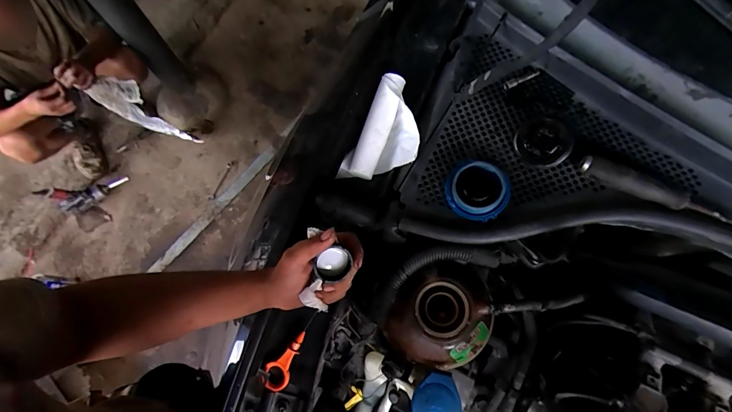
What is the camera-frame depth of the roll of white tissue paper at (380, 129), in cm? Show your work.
Edges: (396, 73), (346, 178)
Real size parallel to the image plane ≈ 17.2 cm
Apparent size = √((396 − 346)² + (178 − 73)²) = 116 px
Focal length ≈ 360 px
Depth = focal length × real size / apparent size = 360 × 17.2 / 116 = 53.4 cm
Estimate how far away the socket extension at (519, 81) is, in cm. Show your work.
Edges: (503, 87), (539, 70)
Real size parallel to the image plane ≈ 5.4 cm
Apparent size = √((539 − 503)² + (87 − 70)²) = 40 px
Depth = focal length × real size / apparent size = 360 × 5.4 / 40 = 48.6 cm
